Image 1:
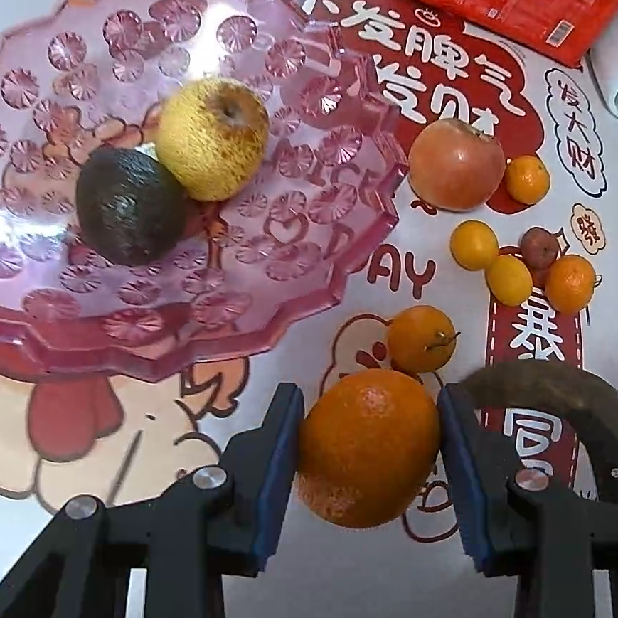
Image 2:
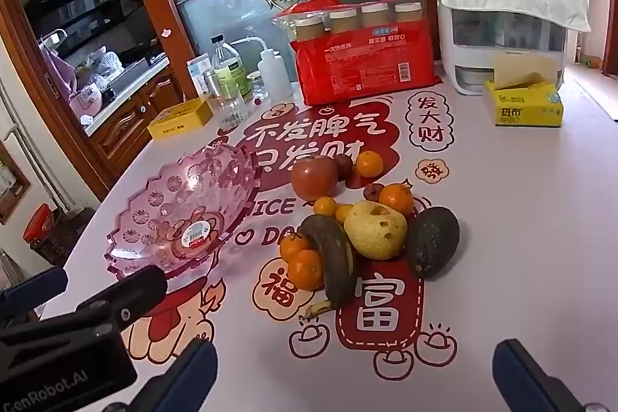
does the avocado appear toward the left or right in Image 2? right
